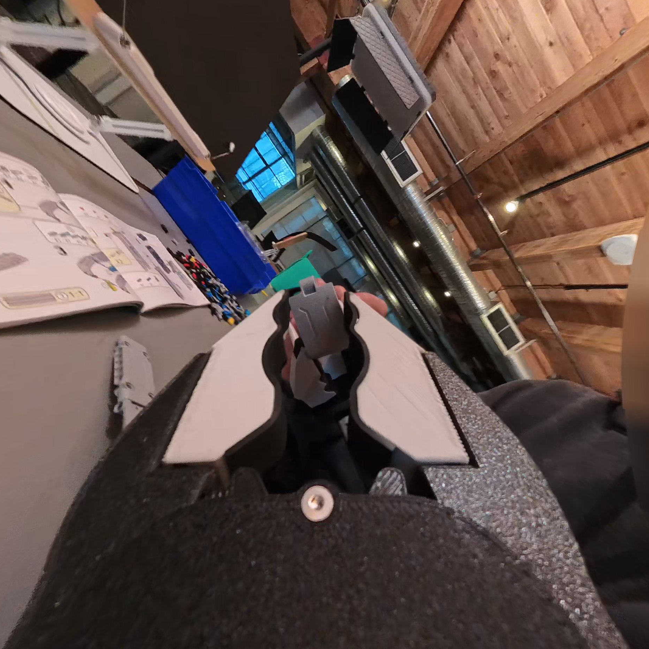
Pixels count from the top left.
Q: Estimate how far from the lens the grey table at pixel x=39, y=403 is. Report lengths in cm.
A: Around 14 cm.
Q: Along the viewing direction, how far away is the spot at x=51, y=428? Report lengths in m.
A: Around 0.14 m.
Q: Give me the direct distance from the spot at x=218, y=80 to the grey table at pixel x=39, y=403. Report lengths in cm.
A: Around 50 cm.
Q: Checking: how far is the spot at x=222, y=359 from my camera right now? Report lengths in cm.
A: Around 9 cm.
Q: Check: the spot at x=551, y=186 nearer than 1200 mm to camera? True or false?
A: False.
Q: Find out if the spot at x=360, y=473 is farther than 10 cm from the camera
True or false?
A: True.
